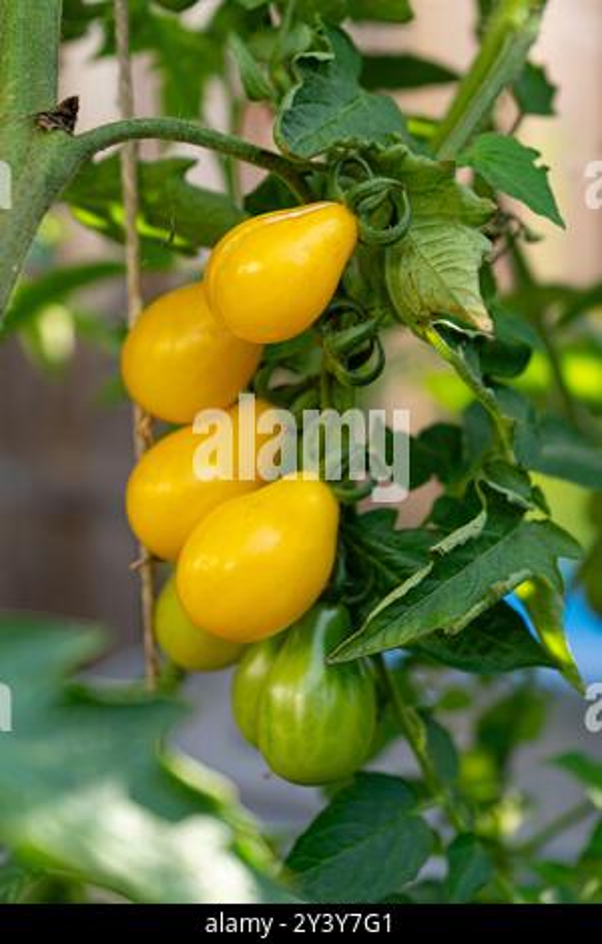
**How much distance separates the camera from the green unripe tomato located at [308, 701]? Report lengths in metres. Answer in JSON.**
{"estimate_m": 0.555}

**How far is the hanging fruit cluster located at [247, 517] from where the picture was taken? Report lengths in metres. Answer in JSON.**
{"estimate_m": 0.544}

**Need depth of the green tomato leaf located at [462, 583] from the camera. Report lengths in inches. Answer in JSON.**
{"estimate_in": 20.7}

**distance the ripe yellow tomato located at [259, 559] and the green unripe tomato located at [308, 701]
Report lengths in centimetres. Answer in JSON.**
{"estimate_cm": 4.1}

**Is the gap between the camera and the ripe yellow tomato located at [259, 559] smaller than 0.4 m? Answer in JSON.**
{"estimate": false}

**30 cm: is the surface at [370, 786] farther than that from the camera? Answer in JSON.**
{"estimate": true}

